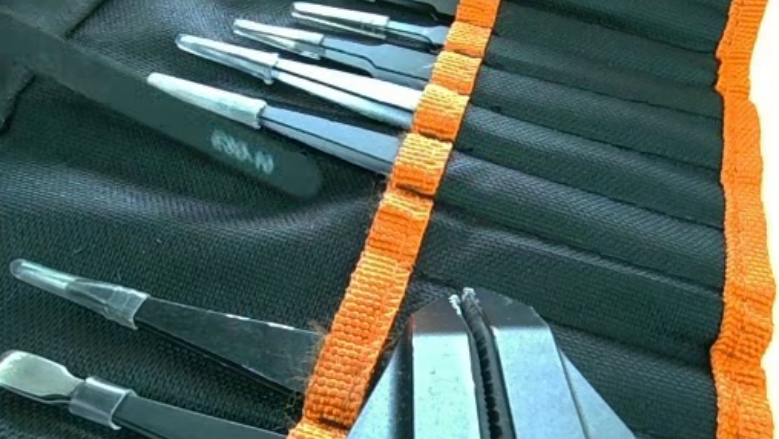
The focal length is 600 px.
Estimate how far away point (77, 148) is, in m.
0.124
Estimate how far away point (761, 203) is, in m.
0.126
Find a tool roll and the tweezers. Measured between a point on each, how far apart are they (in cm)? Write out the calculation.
Tool roll: at (577, 174), depth ≈ 12.8 cm
Tweezers: at (385, 102), depth ≈ 13.4 cm
Difference in the image plane ≈ 4.5 cm
Depth difference = 13.4 - 12.8 = 0.6 cm
Distance = √(difference in the image plane² + depth difference²) = √(4.5² + 0.6²) = 4.5 cm
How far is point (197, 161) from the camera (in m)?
0.123
